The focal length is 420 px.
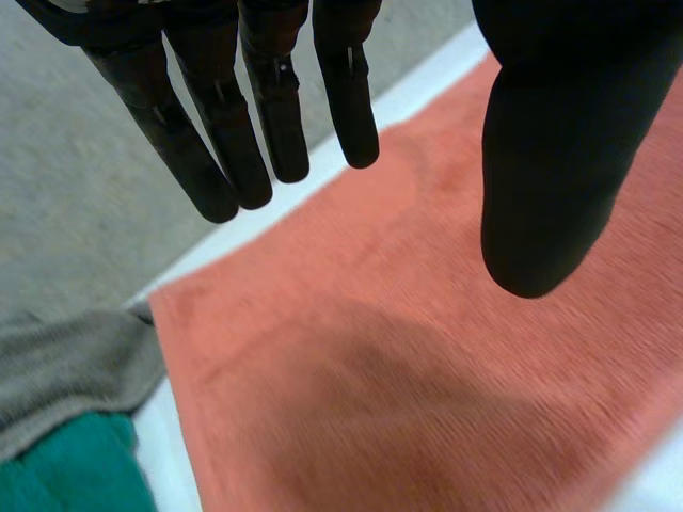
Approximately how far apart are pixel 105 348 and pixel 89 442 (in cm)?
11.4

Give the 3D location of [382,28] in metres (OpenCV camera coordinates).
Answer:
(0.075, -0.432, 0.777)

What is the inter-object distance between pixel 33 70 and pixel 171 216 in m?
0.230

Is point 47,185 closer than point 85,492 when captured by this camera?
No

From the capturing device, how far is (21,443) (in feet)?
0.749

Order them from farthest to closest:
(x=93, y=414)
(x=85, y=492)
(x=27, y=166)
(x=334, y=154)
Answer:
(x=334, y=154) → (x=27, y=166) → (x=93, y=414) → (x=85, y=492)

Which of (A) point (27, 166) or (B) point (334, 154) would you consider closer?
(A) point (27, 166)

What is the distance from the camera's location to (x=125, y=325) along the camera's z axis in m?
0.376

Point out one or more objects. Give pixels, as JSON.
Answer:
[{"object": "towel", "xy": [427, 362]}]

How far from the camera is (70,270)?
547 millimetres

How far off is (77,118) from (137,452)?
17.71 inches

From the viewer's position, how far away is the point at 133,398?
30.0 centimetres

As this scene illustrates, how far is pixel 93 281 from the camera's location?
0.564 m

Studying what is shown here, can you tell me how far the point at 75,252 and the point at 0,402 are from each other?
33.6cm

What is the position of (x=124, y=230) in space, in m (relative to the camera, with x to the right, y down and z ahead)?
(-0.302, -0.040, 0.576)

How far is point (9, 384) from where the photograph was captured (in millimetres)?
272

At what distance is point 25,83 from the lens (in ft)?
1.620

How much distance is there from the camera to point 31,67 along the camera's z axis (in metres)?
0.494
